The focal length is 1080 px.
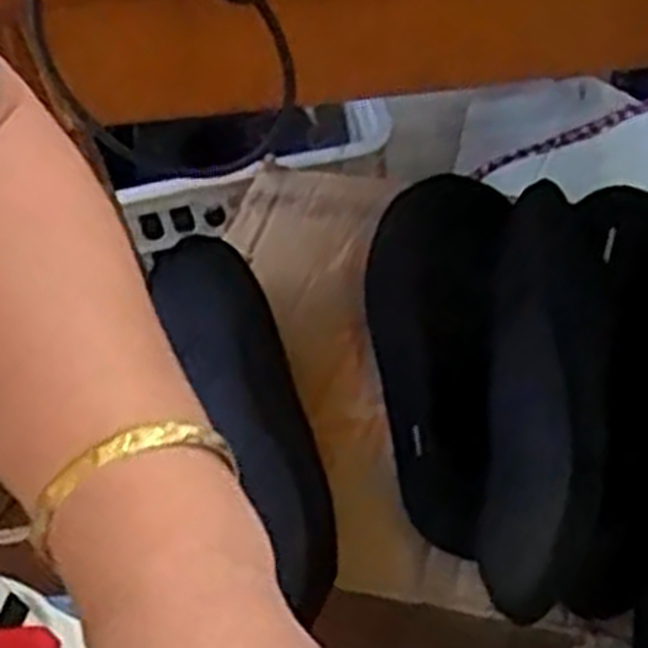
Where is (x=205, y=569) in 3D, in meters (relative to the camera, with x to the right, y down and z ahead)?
(-0.030, 0.064, 0.292)

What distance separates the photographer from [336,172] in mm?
821

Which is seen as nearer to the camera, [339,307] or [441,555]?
[441,555]

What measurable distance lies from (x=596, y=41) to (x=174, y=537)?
1.248ft

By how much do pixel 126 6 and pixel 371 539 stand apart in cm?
31.7

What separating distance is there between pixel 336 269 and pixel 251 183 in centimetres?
13.4

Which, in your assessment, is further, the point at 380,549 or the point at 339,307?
the point at 339,307

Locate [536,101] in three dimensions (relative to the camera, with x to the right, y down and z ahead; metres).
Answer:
(0.235, -0.247, 1.175)

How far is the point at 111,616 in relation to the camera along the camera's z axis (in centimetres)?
29.0

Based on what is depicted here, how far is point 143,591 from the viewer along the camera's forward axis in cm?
28.6

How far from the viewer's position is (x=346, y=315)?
705 mm

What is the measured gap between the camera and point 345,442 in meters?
0.653

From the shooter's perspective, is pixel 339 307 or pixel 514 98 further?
pixel 514 98

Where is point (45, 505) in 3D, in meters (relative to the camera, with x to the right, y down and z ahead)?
(-0.076, 0.050, 0.312)

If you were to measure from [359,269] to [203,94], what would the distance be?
0.179 metres

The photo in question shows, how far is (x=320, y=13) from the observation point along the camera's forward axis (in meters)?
0.528

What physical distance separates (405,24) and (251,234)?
0.286 m

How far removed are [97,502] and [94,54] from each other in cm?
34.2

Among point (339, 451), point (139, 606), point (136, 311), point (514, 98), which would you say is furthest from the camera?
point (514, 98)

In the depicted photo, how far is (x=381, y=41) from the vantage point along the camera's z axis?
552 millimetres

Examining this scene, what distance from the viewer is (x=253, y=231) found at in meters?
0.802

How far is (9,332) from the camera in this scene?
32.9 centimetres

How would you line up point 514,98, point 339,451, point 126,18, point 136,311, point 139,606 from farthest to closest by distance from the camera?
point 514,98 → point 339,451 → point 126,18 → point 136,311 → point 139,606
